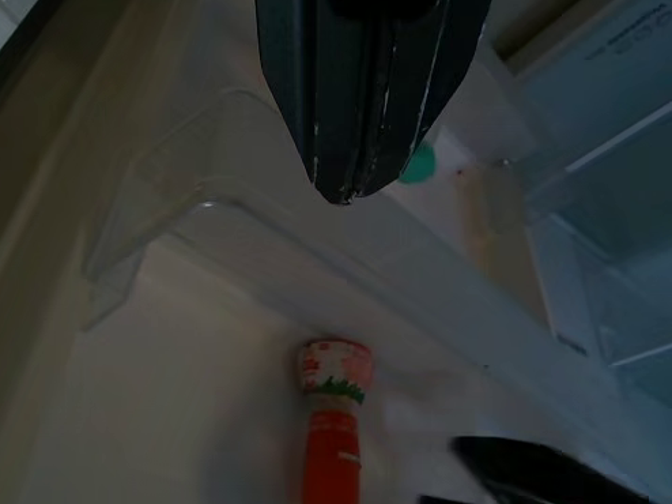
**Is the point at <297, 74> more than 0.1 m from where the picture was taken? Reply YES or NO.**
NO

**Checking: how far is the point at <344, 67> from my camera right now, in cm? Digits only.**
7.5

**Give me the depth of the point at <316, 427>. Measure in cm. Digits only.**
26.7

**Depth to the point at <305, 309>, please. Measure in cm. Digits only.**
28.8

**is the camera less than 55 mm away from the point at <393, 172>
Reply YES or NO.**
NO

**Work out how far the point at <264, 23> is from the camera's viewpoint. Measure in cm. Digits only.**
7.5

